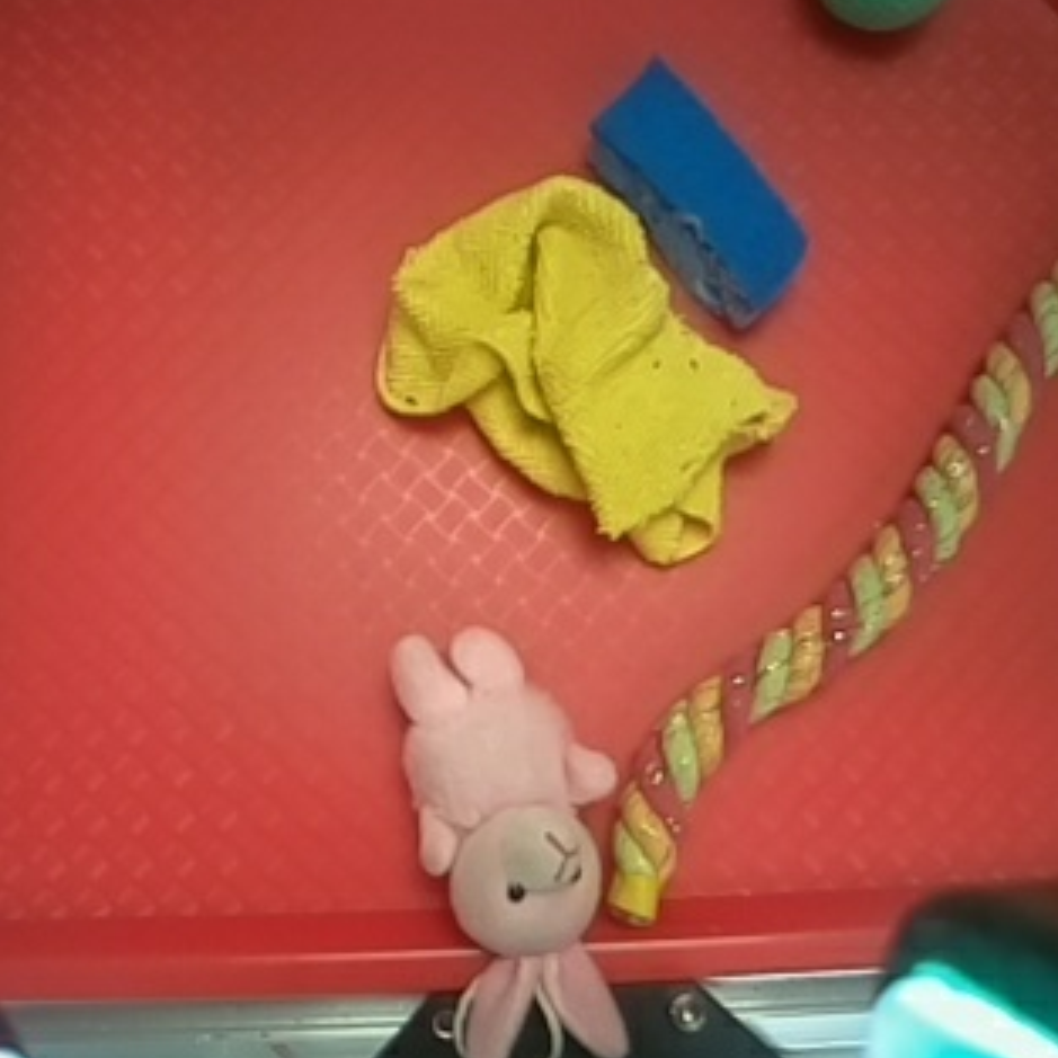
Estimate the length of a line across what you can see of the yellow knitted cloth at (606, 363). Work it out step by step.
True size ≈ 9.8 cm
Endpoints: (414, 251), (750, 448)
Apparent size = √((750 − 414)² + (448 − 251)²) = 389 px
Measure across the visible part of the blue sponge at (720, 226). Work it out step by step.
True size ≈ 6.7 cm
Endpoints: (619, 99), (779, 300)
Apparent size = √((779 − 619)² + (300 − 99)²) = 257 px
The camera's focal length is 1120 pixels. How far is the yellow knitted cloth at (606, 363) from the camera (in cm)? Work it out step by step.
Depth = focal length × true size ÷ apparent size = 1120 × 9.8 ÷ 389 = 28.2 cm
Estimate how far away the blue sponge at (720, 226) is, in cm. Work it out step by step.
Depth = focal length × true size ÷ apparent size = 1120 × 6.7 ÷ 257 = 29.2 cm
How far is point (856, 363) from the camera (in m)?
0.300
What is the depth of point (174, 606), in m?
0.293
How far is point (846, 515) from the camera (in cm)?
29.6
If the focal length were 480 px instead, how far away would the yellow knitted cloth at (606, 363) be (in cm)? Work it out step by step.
Depth = focal length × true size ÷ apparent size = 480 × 9.8 ÷ 389 = 12.1 cm
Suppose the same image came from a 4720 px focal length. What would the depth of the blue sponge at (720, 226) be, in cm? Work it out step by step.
Depth = focal length × true size ÷ apparent size = 4720 × 6.7 ÷ 257 = 123.1 cm
